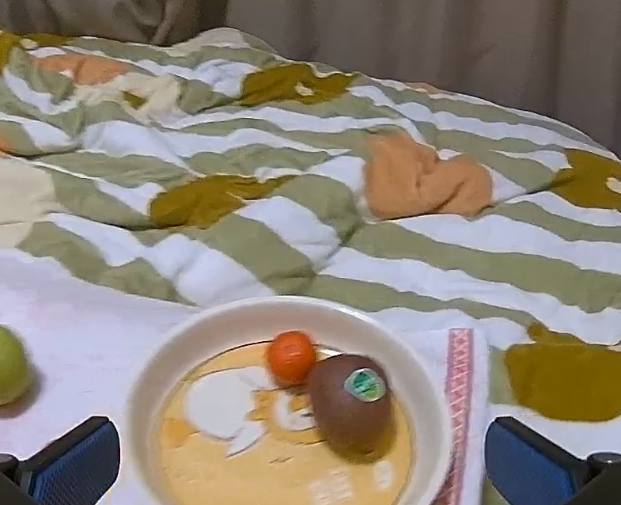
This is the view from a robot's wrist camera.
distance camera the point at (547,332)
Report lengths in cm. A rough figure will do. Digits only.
68
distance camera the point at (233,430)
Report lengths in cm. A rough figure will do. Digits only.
36
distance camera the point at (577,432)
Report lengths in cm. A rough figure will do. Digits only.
49
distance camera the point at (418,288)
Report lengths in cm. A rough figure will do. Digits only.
77
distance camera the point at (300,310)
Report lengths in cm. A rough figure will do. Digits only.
41
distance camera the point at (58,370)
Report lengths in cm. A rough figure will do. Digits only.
39
